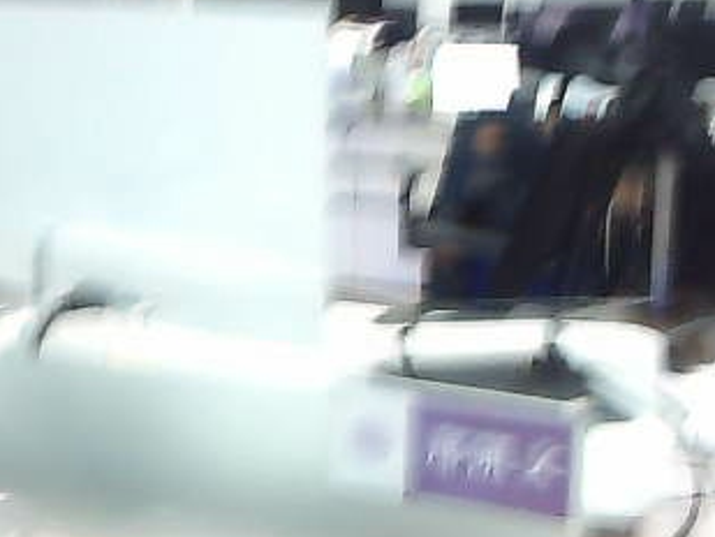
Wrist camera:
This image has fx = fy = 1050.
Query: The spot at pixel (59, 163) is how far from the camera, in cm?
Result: 103.5 cm
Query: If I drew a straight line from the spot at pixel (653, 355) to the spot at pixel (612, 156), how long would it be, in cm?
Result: 46.1 cm
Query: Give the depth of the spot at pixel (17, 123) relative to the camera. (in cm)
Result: 104.9 cm
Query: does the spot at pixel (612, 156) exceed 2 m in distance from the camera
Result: no
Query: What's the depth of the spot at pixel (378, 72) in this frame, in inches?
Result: 179.5 in
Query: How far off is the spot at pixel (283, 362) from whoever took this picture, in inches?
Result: 37.9 in
